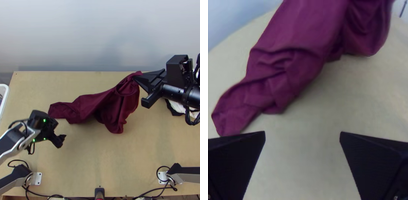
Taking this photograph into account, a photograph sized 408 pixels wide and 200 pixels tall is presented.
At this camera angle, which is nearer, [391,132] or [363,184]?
[363,184]

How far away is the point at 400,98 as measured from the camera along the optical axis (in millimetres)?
261

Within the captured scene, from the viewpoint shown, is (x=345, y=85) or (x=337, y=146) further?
(x=345, y=85)

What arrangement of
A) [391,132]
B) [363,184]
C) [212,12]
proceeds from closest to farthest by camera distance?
[363,184] < [391,132] < [212,12]

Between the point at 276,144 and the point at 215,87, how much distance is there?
0.23 meters

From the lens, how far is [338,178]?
197 millimetres

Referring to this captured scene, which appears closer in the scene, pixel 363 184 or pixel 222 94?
pixel 363 184

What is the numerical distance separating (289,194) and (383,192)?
0.20 m

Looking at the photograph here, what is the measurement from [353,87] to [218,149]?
0.904 feet

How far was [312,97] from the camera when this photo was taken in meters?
0.27

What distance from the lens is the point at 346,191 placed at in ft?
0.61

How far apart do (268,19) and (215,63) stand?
26.8 centimetres

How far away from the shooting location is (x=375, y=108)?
25.2 centimetres

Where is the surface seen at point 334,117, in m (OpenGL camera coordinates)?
(0.053, -0.034, -0.247)

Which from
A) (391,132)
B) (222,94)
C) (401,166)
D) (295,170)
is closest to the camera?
(401,166)

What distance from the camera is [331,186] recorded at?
0.19 meters

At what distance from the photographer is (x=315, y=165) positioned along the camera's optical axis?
20.9 cm

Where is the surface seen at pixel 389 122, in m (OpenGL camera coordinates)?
(0.181, -0.049, -0.237)

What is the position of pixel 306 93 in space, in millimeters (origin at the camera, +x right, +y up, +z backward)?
(-3, 14, -270)

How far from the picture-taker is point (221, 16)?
1.240ft

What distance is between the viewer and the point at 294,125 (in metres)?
0.24

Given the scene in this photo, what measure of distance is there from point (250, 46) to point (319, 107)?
11.32 inches

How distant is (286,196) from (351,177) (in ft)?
0.41
